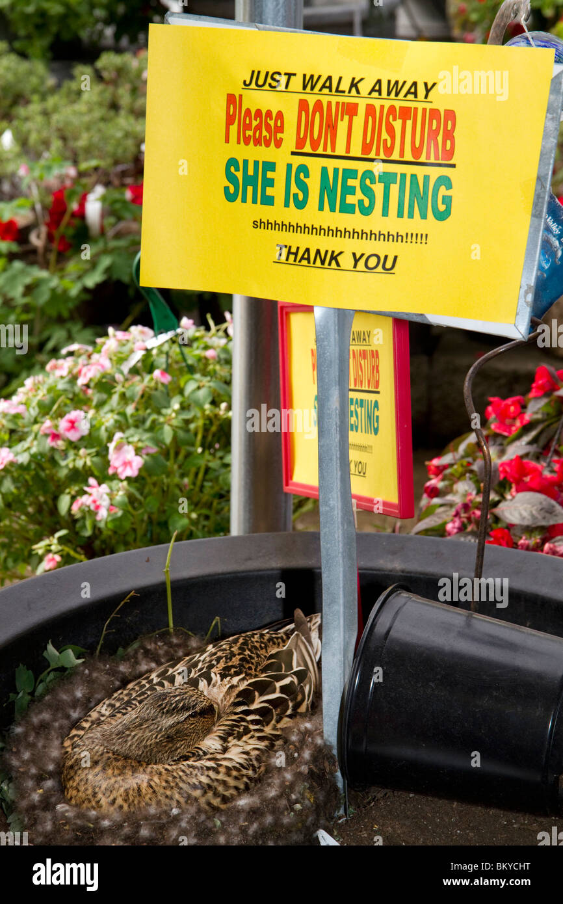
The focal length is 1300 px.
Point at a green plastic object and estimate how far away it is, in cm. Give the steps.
Location: (155, 303)
Edge pixels: (134, 261), (169, 331)
Apparent size = √((169 − 134)² + (331 − 261)²) = 78 px
Real size ≈ 11.5 cm
Depth = focal length × real size / apparent size = 1300 × 11.5 / 78 = 191.7 cm
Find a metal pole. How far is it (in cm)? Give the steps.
Location: (336, 506)
Edge pixels: (329, 307), (336, 745)
Apparent size = √((336 − 329)² + (745 − 307)²) = 438 px
Real size ≈ 50.2 cm
Depth = focal length × real size / apparent size = 1300 × 50.2 / 438 = 149.0 cm
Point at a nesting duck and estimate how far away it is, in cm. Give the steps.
Location: (194, 723)
Edge pixels: (66, 797), (319, 651)
Apparent size = √((319 − 66)² + (797 − 651)²) = 292 px
Real size ≈ 34.4 cm
Depth = focal length × real size / apparent size = 1300 × 34.4 / 292 = 153.2 cm
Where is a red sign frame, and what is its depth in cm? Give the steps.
Location: (400, 421)
Edge pixels: (306, 305), (402, 516)
Apparent size = √((402 − 306)² + (516 − 305)²) = 232 px
Real size ≈ 28.5 cm
Depth = focal length × real size / apparent size = 1300 × 28.5 / 232 = 159.7 cm
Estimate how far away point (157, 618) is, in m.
1.69
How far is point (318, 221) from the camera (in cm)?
140.9
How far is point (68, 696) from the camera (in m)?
1.60
